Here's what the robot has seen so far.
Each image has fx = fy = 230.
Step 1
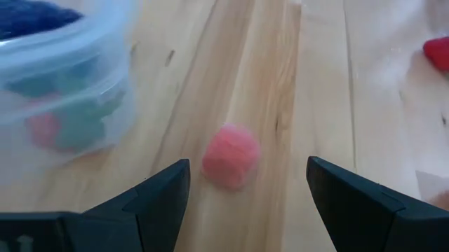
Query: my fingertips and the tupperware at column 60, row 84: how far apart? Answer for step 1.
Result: 80mm
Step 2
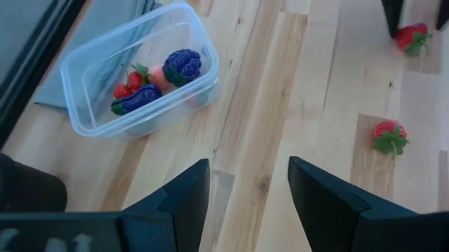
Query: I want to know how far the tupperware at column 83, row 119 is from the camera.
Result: 253mm
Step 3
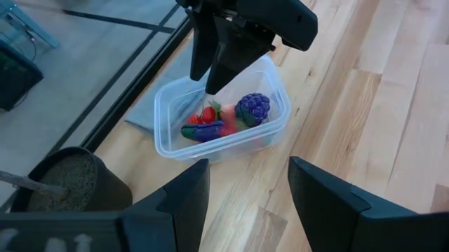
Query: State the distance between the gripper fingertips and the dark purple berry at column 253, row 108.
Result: 220mm
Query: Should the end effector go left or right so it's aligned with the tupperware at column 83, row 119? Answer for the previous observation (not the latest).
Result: left
